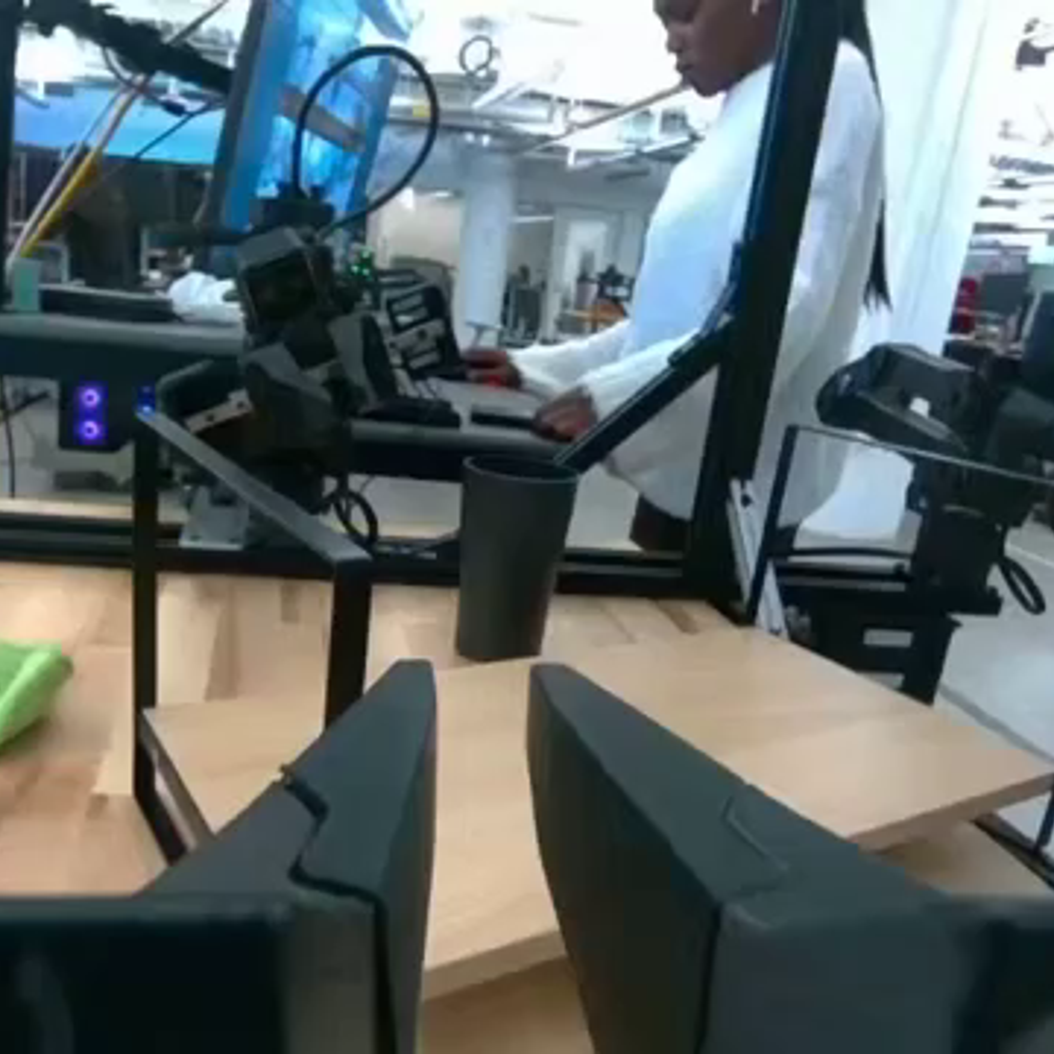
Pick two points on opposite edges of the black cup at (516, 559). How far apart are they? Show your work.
True span ~ 6.4 cm
Edge pixels: (462, 557), (558, 562)
Span in pixels = sqrt((558 - 462)**2 + (562 - 557)**2) = 96 px
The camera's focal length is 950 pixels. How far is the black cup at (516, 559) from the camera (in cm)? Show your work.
Distance from the camera = focal length * true span / span in pixels = 950 * 6.4 / 96 = 63.3 cm
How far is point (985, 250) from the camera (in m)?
4.192
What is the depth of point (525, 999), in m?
0.341
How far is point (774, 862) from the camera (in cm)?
6.2
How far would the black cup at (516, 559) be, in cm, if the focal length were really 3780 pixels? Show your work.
Distance from the camera = focal length * true span / span in pixels = 3780 * 6.4 / 96 = 252.0 cm
